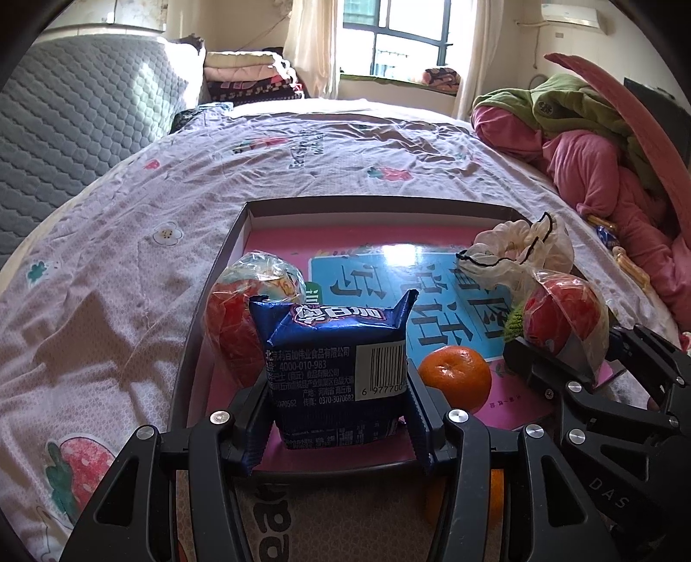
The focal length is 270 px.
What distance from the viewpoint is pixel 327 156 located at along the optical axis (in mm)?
399

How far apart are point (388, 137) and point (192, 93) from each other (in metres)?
1.19

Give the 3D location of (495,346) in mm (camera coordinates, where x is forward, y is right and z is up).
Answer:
(151, 100, -32)

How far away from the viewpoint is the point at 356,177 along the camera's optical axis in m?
0.35

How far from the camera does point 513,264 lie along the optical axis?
164mm

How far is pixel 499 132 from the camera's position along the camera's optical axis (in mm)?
645

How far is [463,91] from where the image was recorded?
1.89m

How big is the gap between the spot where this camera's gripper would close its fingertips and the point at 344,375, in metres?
0.05

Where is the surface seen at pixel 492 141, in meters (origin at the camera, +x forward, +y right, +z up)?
(0.677, 0.504, 0.518)

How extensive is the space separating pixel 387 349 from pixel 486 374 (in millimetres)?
59

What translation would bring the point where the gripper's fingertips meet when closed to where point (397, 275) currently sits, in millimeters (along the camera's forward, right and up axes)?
(68, 42, 51)

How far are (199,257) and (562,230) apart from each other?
0.996 ft

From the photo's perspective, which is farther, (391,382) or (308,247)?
(308,247)

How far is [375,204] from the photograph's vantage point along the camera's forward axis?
0.25 m

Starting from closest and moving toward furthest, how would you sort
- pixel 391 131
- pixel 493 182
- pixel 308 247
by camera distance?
pixel 308 247 < pixel 493 182 < pixel 391 131

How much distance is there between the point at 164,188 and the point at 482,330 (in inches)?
16.40

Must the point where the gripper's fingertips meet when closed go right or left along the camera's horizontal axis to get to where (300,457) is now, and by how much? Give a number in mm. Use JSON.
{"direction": "left", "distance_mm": 18}

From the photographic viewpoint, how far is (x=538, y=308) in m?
0.10

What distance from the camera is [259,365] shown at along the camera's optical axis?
0.11m

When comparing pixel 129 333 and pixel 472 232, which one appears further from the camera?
pixel 472 232

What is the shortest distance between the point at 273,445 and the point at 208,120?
2.978 ft

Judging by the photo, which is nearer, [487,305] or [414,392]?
[414,392]

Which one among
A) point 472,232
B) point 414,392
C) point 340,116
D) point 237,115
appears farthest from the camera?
point 237,115

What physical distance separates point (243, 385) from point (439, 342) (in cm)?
11.3

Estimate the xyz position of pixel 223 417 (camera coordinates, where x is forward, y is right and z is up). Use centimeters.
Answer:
(7.2, -3.7, -3.8)

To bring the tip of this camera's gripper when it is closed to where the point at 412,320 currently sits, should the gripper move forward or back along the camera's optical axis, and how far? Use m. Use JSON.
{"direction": "forward", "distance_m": 0.036}

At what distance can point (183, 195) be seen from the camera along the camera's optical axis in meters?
0.28
